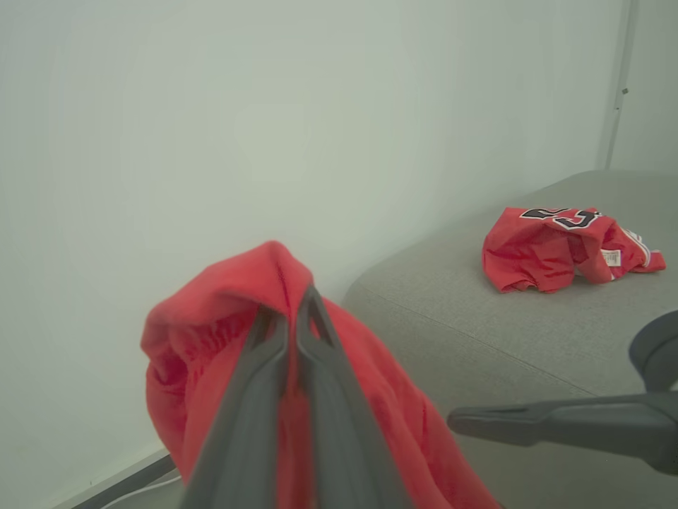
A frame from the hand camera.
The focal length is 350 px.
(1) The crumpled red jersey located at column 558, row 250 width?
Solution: 92 mm
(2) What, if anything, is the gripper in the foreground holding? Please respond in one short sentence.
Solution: The gripper is holding a piece of red fabric.
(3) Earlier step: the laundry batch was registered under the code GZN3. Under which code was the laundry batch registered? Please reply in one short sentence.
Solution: The laundry batch was registered under the code GZN3.
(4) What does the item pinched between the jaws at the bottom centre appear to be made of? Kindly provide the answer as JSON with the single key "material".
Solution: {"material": "fabric"}
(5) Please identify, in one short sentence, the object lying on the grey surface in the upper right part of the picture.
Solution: It is a crumpled red jersey with black and white markings.
